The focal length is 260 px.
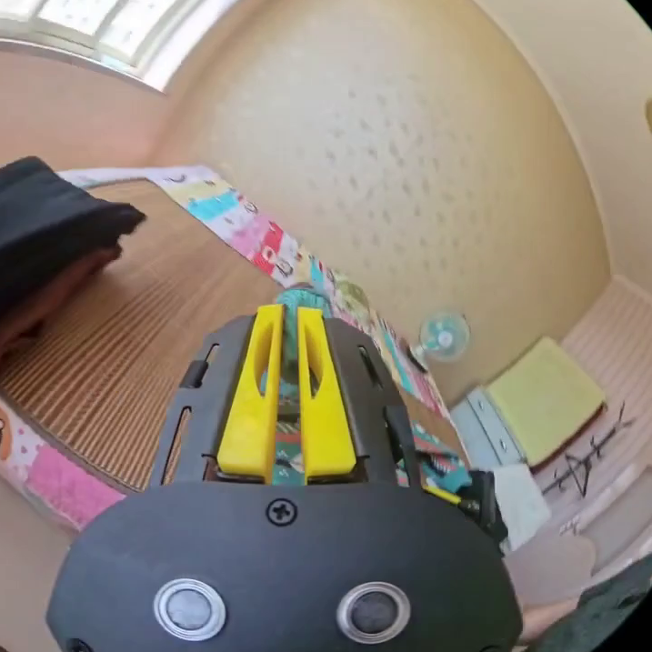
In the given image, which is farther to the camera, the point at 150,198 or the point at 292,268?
the point at 292,268

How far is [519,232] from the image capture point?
1.766 metres

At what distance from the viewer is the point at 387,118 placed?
1.398 metres

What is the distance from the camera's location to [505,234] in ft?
5.860

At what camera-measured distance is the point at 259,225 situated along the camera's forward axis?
1.481 m

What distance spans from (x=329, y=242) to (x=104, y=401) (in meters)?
1.758

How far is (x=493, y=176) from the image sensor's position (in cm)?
156.1

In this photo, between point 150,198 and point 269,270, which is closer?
point 150,198

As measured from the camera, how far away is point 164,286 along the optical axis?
0.575 meters

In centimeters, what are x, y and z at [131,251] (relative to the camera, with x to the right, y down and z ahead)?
(-52.1, -19.9, 54.7)

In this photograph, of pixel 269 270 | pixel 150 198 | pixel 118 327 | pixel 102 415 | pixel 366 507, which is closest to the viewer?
pixel 366 507

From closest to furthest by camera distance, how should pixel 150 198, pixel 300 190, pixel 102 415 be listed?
pixel 102 415
pixel 150 198
pixel 300 190

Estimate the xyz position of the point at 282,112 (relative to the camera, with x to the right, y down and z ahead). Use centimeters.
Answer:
(-25.5, -145.1, 136.5)

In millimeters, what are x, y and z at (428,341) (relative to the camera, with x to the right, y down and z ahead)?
(829, 128, 2001)

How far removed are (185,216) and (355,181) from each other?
121.9 cm

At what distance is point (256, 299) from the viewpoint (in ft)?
2.928

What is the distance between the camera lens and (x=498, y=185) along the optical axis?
1588 mm

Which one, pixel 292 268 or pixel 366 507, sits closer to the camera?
pixel 366 507

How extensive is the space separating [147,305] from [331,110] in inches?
67.74

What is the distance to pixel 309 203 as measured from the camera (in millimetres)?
1701

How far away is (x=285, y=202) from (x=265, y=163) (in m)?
0.316

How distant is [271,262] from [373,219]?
0.937 meters

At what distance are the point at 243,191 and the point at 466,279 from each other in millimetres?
1904
